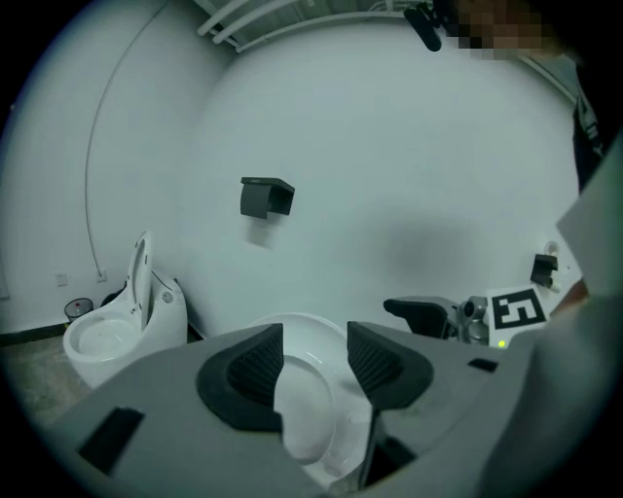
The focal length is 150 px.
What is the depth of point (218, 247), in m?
0.697
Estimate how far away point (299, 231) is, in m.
0.532
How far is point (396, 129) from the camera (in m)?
0.389
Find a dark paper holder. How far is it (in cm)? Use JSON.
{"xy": [265, 195], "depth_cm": 45.0}
